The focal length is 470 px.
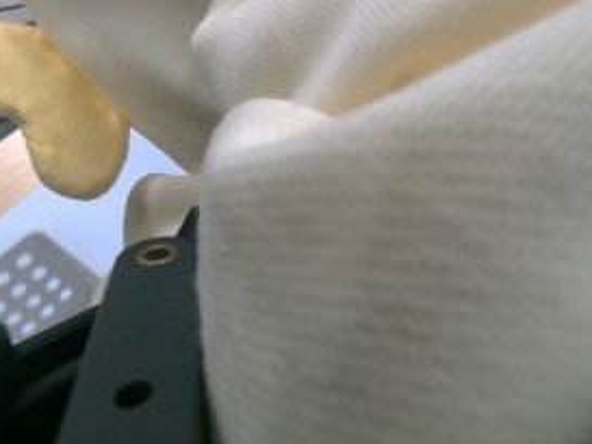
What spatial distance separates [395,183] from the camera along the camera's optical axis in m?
0.047

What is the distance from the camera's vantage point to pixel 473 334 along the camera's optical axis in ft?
0.147

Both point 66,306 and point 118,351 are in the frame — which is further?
point 66,306

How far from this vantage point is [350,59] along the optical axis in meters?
0.061

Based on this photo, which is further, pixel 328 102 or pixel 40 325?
pixel 40 325

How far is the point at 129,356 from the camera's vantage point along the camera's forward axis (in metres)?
0.063

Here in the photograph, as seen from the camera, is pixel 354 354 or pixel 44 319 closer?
pixel 354 354

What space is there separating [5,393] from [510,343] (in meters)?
0.064

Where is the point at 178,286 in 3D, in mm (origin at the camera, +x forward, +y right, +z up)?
(77, -19, -10)

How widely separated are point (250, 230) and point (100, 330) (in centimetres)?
2.9

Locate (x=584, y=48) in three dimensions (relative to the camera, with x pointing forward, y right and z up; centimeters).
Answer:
(4.2, 2.7, 1.6)

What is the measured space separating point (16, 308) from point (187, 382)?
308mm

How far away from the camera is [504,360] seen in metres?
0.044

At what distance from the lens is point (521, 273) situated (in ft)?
0.145

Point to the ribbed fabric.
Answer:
(475, 247)

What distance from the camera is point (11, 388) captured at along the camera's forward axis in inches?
2.65

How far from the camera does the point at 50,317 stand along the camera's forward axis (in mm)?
336

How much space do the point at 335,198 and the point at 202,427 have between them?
0.031 meters
